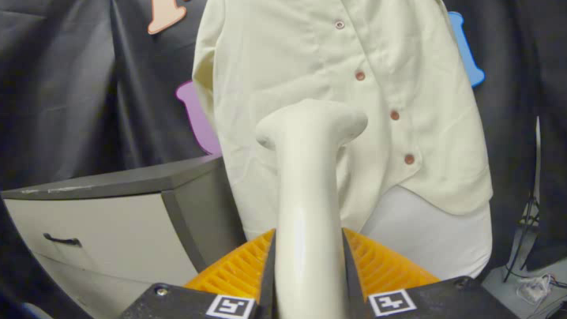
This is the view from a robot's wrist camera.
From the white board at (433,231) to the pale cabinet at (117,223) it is 41.9 cm.
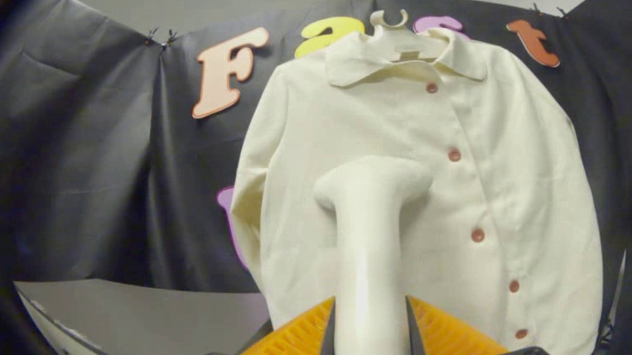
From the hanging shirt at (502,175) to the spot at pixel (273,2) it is 234.6 cm.
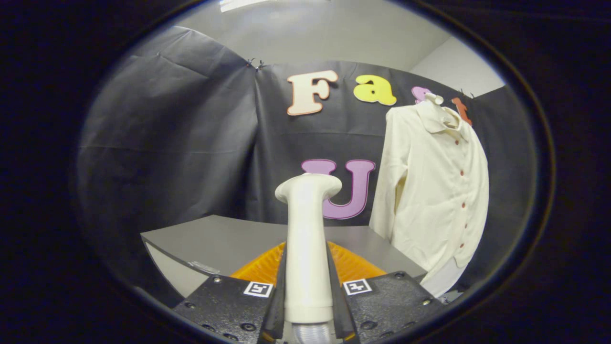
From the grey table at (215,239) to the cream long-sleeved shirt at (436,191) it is 51.4 cm.
